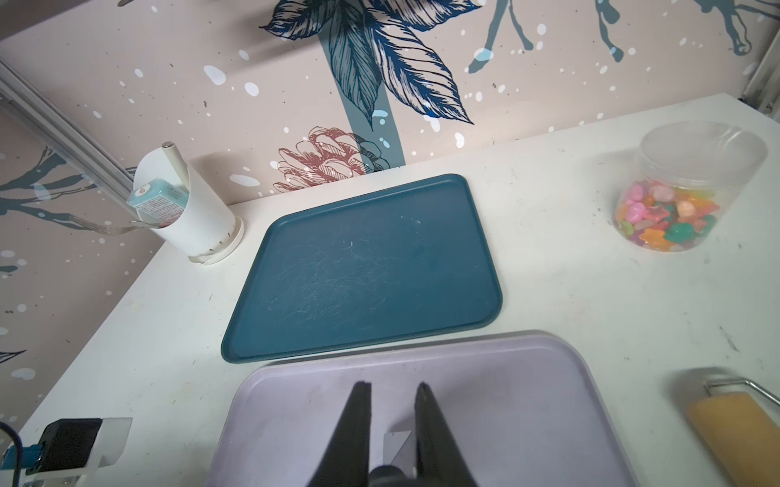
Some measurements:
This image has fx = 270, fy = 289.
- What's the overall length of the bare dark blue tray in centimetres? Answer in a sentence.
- The longest visible dimension of the bare dark blue tray is 38.4 cm.
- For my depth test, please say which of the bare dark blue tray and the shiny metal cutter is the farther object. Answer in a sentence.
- Comparing how far the bare dark blue tray and the shiny metal cutter are from the camera, the farther is the bare dark blue tray.
